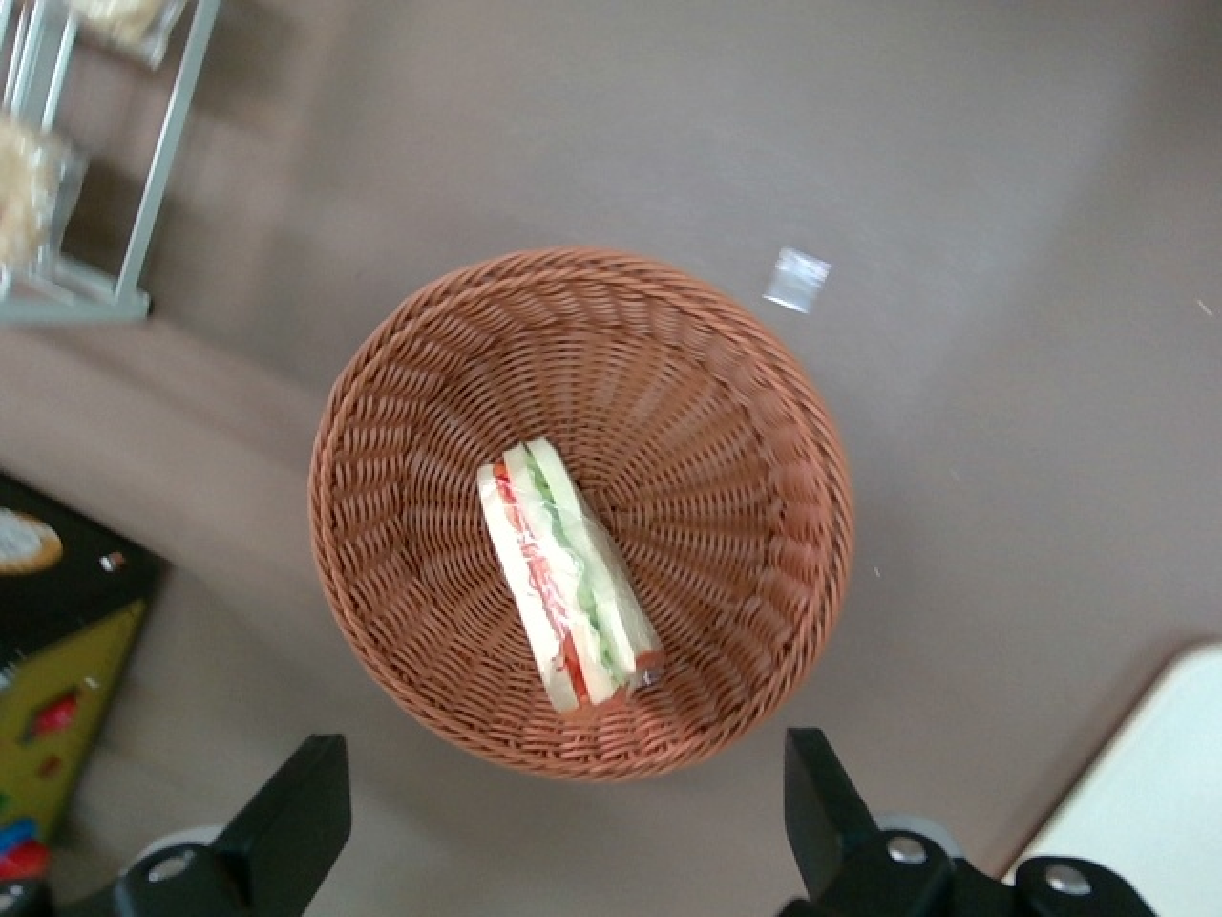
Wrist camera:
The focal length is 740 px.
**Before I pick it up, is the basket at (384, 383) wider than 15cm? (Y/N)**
Y

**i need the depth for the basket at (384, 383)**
40.1cm

